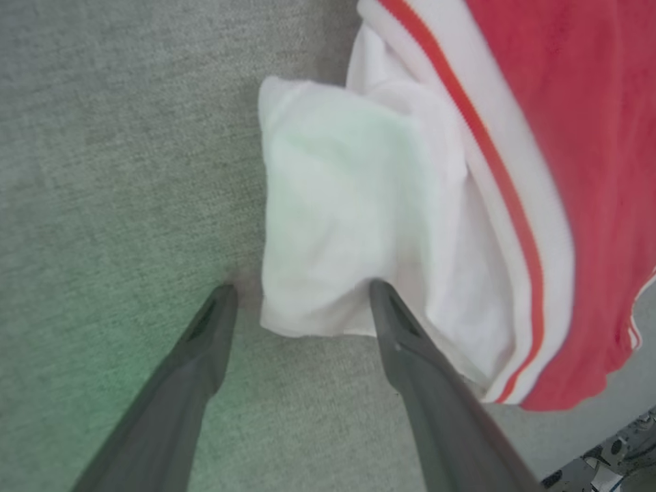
1. the depth at point (x=249, y=247)?
About 11.7 cm.
2. If I'm looking through this camera, how far away is point (x=165, y=20)?
About 10.2 cm.
3. What's the depth of point (x=231, y=250) in this frame?
About 11.5 cm.
4. Could you estimate how far point (x=120, y=67) is from the camera?
About 10.0 cm.
5. Camera-to-point (x=26, y=389) range?
About 10.4 cm.
